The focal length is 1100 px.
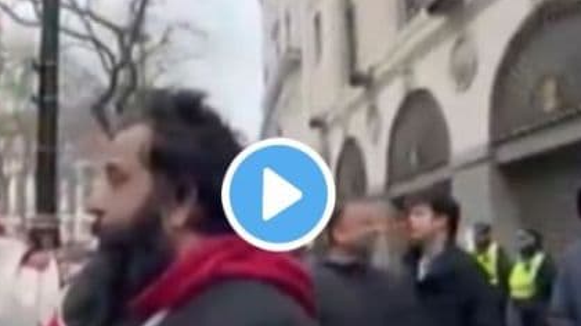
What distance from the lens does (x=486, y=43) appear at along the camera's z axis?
52.2ft

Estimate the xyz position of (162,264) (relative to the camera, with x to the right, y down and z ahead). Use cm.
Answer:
(-21, 17, 179)

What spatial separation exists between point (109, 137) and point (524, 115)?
512 inches

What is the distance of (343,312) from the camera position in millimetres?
4529

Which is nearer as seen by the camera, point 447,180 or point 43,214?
point 43,214

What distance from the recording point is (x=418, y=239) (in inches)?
215

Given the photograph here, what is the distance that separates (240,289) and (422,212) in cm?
372

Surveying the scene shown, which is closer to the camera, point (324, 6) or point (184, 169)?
point (184, 169)

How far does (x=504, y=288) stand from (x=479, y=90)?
13.4ft

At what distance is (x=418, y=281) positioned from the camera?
5.12 m

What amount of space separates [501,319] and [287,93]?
3569 centimetres

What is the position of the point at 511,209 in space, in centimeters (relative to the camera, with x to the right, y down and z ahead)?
(313, 66, 1558)

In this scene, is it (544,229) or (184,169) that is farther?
(544,229)

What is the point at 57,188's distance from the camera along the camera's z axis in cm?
485

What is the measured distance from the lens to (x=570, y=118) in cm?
1288

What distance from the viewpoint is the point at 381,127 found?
2262 cm

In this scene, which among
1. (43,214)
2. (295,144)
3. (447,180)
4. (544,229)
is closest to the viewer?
(295,144)

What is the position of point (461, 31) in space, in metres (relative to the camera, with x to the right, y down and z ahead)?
(2.63, -2.03, 16.96)

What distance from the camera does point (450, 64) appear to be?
17.5 m

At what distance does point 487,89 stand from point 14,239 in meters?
13.8

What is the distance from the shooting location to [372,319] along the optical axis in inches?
186

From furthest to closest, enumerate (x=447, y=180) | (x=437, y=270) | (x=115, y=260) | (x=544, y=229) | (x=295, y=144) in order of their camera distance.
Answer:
(x=447, y=180)
(x=544, y=229)
(x=437, y=270)
(x=295, y=144)
(x=115, y=260)

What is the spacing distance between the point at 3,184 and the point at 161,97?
972cm
